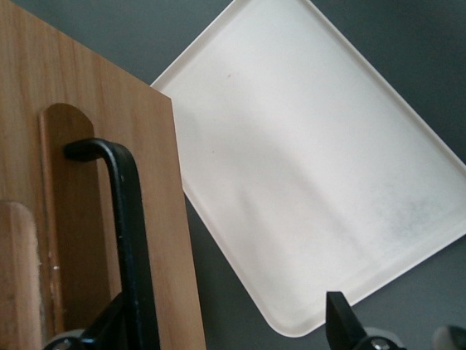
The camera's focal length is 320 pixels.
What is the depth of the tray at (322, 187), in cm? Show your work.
Physical size ≈ 38.6 cm
Edges: (221, 13), (391, 279)
Size in the image = sqrt((391 - 221)^2 + (279 - 13)^2) = 316 px
Distance from the camera = focal length * physical size / size in the image = 320 * 38.6 / 316 = 39.1 cm
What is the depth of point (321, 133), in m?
0.373
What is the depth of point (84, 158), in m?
0.151
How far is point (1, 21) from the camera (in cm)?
14.3
